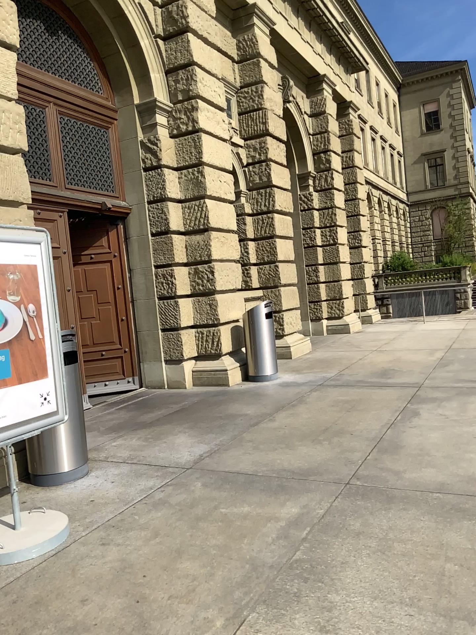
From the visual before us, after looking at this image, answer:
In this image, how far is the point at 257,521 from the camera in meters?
3.37

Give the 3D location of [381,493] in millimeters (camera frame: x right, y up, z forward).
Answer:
(993, -1254, 3623)

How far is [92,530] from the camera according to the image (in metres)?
3.44

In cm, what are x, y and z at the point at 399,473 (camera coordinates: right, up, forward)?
(119, -120, 388)

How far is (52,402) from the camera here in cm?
371

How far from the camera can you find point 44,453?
434 cm

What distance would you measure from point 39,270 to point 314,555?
249 cm

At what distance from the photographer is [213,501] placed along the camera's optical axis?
3725 mm

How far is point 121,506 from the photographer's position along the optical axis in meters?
3.80

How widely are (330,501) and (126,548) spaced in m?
1.36

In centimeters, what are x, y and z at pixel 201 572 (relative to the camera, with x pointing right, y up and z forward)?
(-19, -140, 282)

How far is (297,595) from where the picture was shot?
8.37ft

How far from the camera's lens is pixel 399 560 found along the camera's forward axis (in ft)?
9.18

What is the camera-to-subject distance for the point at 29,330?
3.58m
